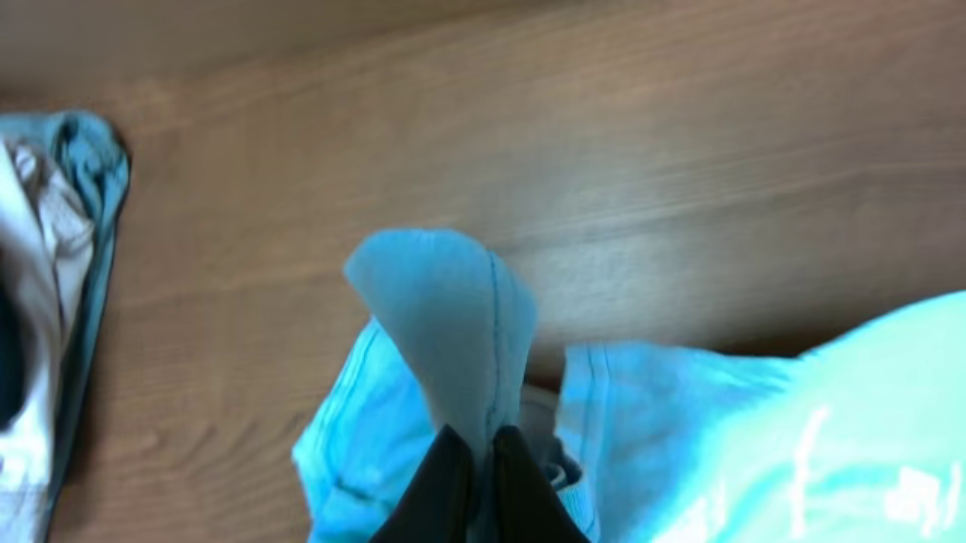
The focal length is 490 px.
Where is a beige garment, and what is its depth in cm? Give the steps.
Location: (46, 225)
Edge pixels: (46, 157), (46, 493)
Size in the image = 493 - 157 = 336 px
Real size: about 20.4 cm
Distance = focal length * real size / size in the image = 490 * 20.4 / 336 = 29.8 cm
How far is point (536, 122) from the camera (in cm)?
33.3
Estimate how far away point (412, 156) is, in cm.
33.6
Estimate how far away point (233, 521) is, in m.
0.320
